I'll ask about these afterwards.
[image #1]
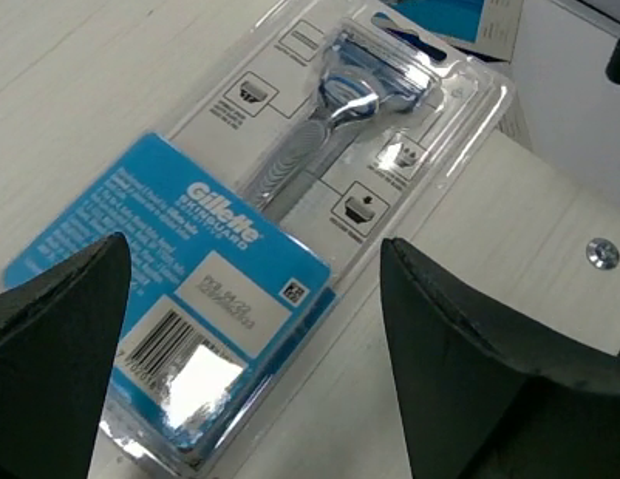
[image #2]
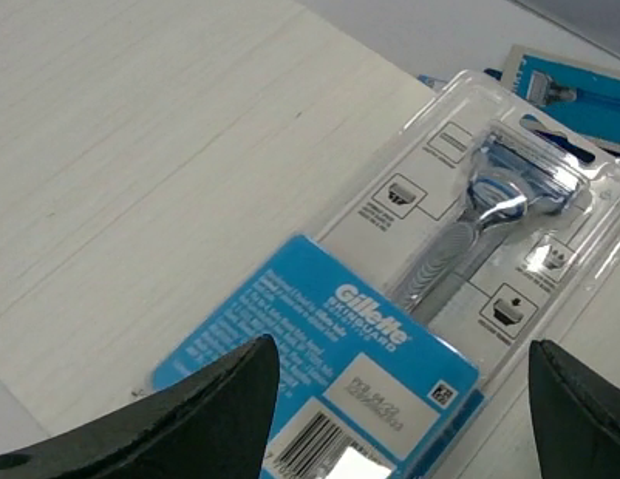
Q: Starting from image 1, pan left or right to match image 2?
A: Left
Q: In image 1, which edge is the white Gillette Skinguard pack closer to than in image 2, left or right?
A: Left
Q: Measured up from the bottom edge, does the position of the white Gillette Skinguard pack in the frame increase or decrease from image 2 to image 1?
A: Increase
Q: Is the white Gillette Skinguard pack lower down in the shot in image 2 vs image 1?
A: Yes
